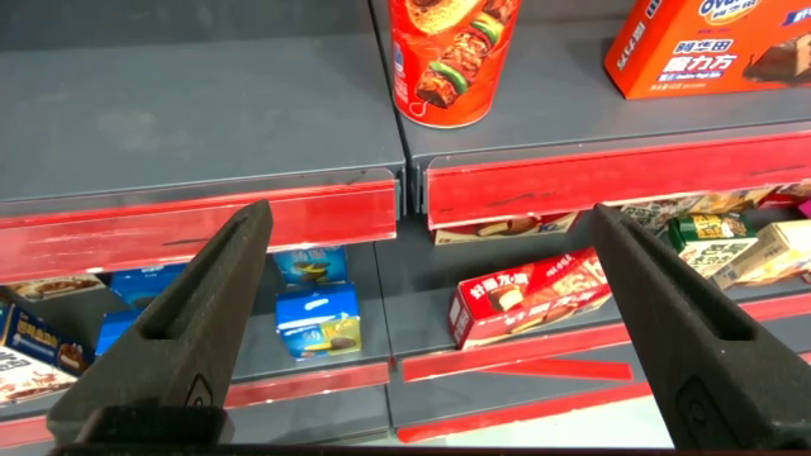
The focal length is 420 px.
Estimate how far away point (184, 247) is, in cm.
24.4
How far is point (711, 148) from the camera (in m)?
0.27
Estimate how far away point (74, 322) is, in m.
0.58
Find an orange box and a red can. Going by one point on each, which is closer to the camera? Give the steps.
Orange box: at (710, 44), depth ≈ 25.2 cm
Red can: at (444, 57), depth ≈ 22.2 cm
Comparison: 22.2 < 25.2
Closer to the camera: red can
